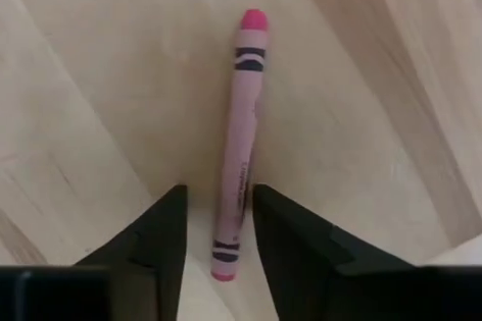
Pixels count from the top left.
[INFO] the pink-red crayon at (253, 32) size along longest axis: 0.087 m
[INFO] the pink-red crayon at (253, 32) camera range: 0.096 m
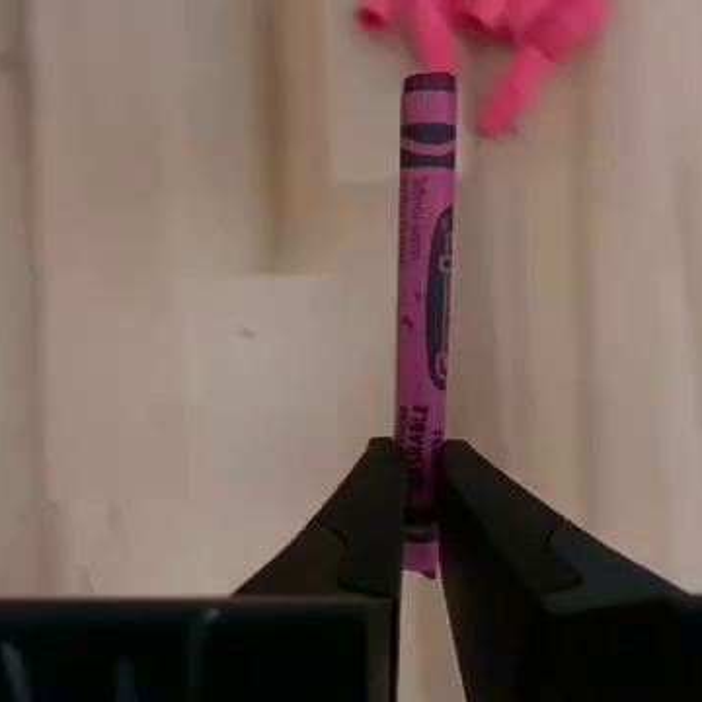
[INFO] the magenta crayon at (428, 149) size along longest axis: 0.077 m
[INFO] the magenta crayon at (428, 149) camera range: 0.095 m
